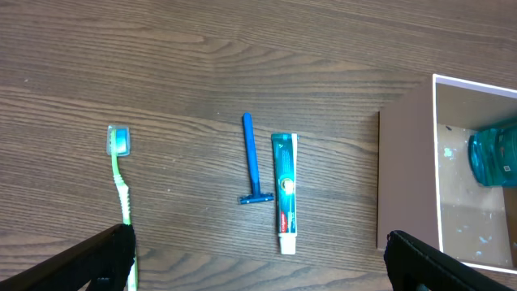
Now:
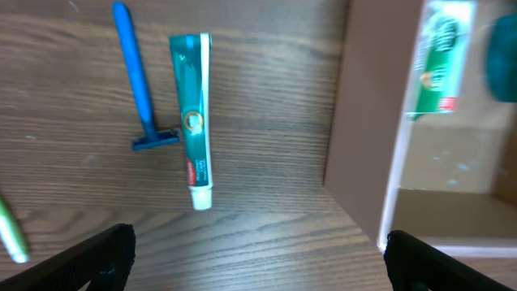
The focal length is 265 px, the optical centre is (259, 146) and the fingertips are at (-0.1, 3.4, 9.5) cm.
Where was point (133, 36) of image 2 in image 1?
[252, 131]
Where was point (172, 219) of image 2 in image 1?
[258, 268]
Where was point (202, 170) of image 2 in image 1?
[292, 220]
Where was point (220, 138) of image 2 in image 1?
[299, 202]
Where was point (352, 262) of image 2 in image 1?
out of view
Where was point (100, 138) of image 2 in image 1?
[215, 195]
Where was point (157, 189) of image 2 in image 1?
[250, 239]
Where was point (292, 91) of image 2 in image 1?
[348, 173]
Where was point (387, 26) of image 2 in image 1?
[412, 130]
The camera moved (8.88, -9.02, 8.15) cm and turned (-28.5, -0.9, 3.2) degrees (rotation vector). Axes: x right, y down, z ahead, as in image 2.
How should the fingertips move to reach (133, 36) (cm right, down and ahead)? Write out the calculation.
In image 1: (252, 131)
Lens distortion: small
Without the rotation = (252, 131) rotated by (28.5, 0.9, -3.2) degrees = (250, -17)
Parallax in x = 250 − 133 = 117 px
Pixels from centre = 250 − 259 = -9 px
Depth = (focal length × move right − pixels from centre × move ahead) ÷ parallax = (265 × 8.88 − (-9) × 8.15) ÷ 117 = (2353.2 − (-73.35)) ÷ 117 = 2426.55 ÷ 117 = 20.7 cm
Right of the camera = (x − centre x) × depth ÷ focal length = (133 − 259) × 20.7 ÷ 265 = -9.8 cm
Down from the camera = (y − centre y) × depth ÷ focal length = (36 − 146) × 20.7 ÷ 265 = -8.6 cm
From the fingertips = (right, down, depth) − fingertips = (-9.8, -8.6, 20.7) − (-0.1, 3.4, 9.5) = (-9.7, -12.0, 11.2) cm
Between the fingers? no
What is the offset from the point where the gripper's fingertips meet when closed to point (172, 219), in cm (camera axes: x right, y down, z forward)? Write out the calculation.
In image 1: (258, 268)
Lens distortion: small
Without the rotation = (258, 268) rotated by (28.5, 0.9, -3.2) degrees = (265, 128)
Parallax in x = 265 − 172 = 93 px
Pixels from centre = 265 − 259 = 6 px
Depth = (focal length × move right − pixels from centre × move ahead) ÷ parallax = (265 × 8.88 − 6 × 8.15) ÷ 93 = (2353.2 − 48.9) ÷ 93 = 2304.3 ÷ 93 = 24.8 cm
Right of the camera = (x − centre x) × depth ÷ focal length = (172 − 259) × 24.8 ÷ 265 = -8.1 cm
Down from the camera = (y − centre y) × depth ÷ focal length = (219 − 146) × 24.8 ÷ 265 = 6.8 cm
From the fingertips = (right, down, depth) − fingertips = (-8.1, 6.8, 24.8) − (-0.1, 3.4, 9.5) = (-8.0, 3.4, 15.3) cm
Between the fingers? no
